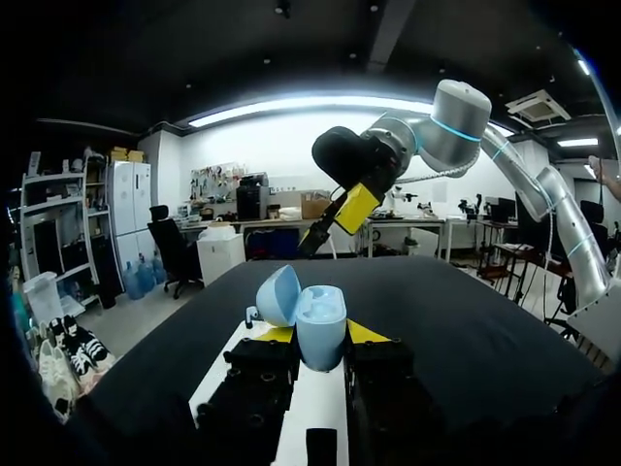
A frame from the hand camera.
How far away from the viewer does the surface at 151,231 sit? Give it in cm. 167.1 cm.
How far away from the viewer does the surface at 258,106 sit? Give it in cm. 234.7 cm.
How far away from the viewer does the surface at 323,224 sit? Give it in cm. 27.0 cm.
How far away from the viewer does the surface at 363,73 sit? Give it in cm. 215.5 cm.
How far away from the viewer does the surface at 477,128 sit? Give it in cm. 20.5 cm.
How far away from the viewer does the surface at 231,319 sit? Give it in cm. 31.4 cm.
